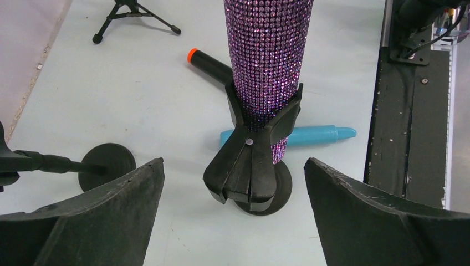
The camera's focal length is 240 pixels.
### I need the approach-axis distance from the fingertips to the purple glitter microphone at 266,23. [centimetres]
1.7 centimetres.

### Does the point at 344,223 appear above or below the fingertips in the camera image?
Below.

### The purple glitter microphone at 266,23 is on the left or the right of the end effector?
Right.

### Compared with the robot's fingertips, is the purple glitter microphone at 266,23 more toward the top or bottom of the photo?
Top.

